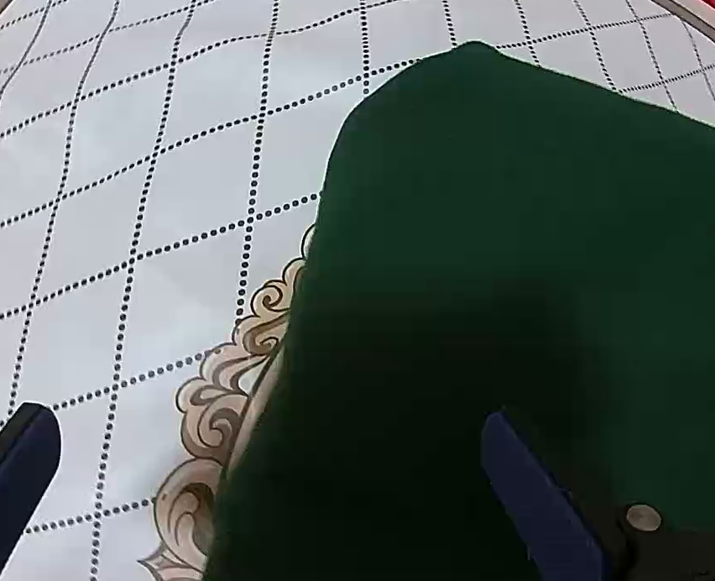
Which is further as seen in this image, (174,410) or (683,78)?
(683,78)

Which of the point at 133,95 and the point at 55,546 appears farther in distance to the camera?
the point at 133,95

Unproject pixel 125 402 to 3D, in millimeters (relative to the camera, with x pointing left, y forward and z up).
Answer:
(104, 211, -53)

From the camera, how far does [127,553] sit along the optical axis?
7.44 inches

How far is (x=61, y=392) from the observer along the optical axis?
207 millimetres

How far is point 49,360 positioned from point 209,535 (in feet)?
0.370

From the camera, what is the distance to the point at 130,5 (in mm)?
272

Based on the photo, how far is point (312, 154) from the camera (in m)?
0.252

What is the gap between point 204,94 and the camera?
25.7cm

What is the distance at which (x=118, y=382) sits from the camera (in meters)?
0.213

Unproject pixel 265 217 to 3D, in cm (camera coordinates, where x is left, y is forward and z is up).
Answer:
(4.4, 24.2, 3.6)

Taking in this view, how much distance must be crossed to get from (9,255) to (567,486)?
0.268 meters

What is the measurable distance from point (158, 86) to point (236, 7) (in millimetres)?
76

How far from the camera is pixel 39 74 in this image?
25.1 centimetres

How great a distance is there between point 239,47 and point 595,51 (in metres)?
0.239

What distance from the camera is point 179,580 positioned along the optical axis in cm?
18.9

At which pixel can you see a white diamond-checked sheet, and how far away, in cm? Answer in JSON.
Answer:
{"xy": [113, 158], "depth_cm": 24.3}

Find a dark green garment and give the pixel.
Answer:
(558,259)
